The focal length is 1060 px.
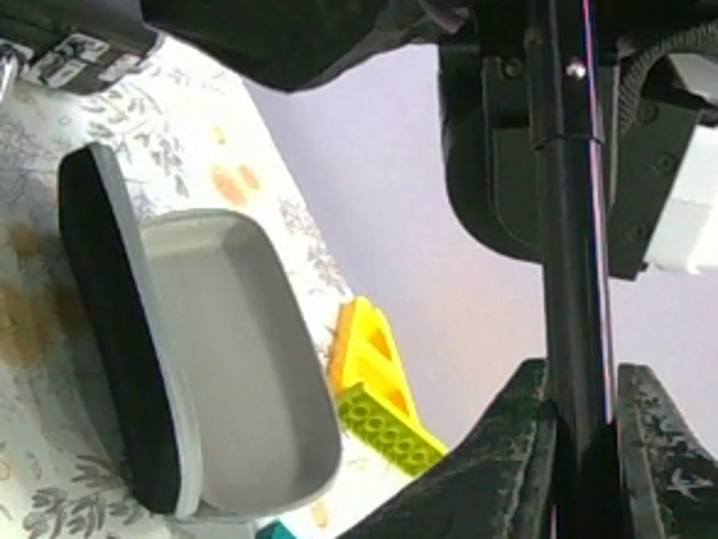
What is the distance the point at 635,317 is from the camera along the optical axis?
78.5cm

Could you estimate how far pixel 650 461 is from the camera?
9.9cm

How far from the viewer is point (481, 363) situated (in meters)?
0.83

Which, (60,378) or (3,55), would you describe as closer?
(60,378)

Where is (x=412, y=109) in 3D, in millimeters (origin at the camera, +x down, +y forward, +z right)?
(-130, 866, 46)

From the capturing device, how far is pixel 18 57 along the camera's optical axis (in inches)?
22.63

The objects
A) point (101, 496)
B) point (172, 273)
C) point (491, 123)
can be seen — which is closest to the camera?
point (491, 123)

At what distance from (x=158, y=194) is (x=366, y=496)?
0.743 ft

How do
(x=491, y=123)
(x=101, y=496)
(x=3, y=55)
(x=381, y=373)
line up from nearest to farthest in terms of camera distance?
(x=491, y=123) < (x=101, y=496) < (x=3, y=55) < (x=381, y=373)

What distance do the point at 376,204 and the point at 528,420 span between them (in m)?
0.76

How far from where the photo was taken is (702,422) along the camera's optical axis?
29.98 inches

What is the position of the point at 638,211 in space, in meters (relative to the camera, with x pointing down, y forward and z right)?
(-0.016, 0.292, 0.079)

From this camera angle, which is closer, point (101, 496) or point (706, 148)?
point (706, 148)

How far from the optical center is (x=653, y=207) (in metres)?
0.29

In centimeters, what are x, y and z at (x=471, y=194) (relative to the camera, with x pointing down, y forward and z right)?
(-2.0, 29.0, 3.1)

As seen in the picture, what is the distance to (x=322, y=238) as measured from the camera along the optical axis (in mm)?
886

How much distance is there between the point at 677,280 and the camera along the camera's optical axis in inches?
30.45

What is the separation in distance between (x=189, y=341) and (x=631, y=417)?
1.643 ft

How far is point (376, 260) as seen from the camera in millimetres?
868

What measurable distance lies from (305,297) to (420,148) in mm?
169

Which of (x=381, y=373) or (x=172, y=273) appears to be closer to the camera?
(x=172, y=273)

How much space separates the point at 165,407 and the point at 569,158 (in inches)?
14.52

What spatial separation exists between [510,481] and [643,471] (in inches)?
0.50
